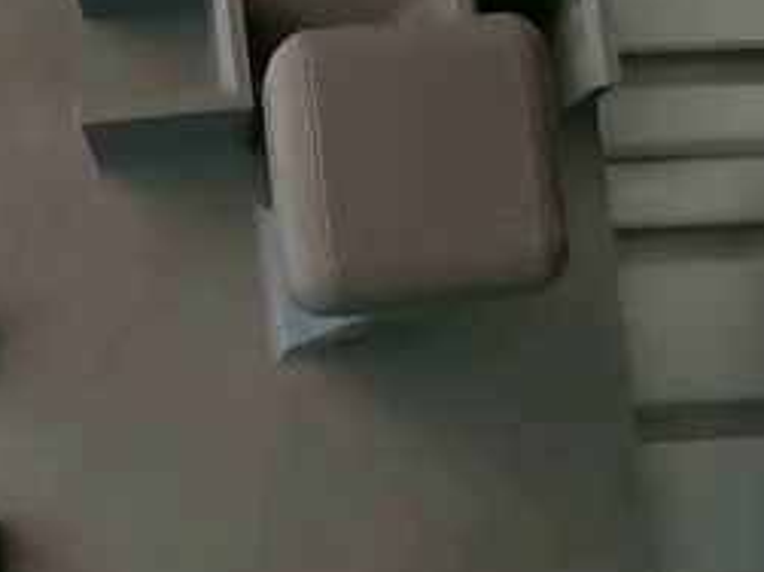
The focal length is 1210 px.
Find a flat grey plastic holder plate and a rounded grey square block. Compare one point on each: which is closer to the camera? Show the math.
Flat grey plastic holder plate: at (108, 479), depth ≈ 25.7 cm
Rounded grey square block: at (412, 159), depth ≈ 12.2 cm
Compare the depths: 12.2 < 25.7
Answer: rounded grey square block
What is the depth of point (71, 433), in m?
0.26
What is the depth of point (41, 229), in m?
0.26
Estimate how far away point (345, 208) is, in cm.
12.1
